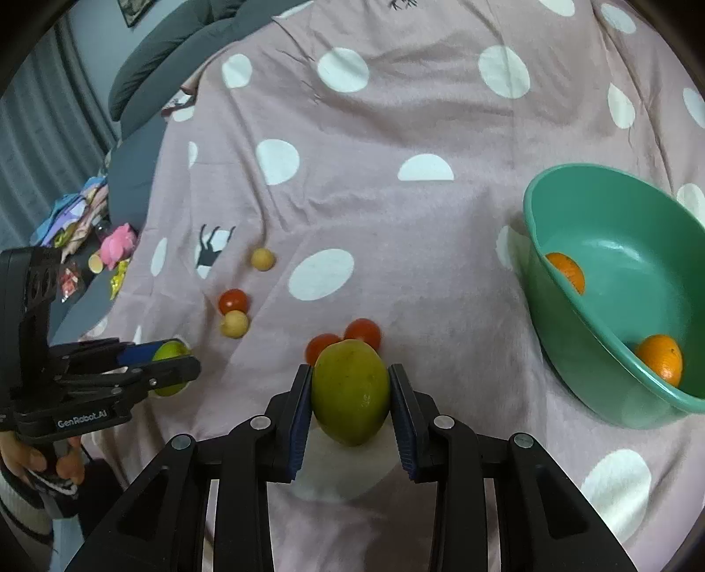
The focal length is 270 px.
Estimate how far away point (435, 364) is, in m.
0.160
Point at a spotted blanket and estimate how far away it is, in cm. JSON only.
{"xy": [396, 131], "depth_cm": 28.7}
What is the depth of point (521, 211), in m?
0.205
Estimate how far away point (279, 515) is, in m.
0.110
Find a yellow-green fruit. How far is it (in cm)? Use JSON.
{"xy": [350, 387], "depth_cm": 9.6}
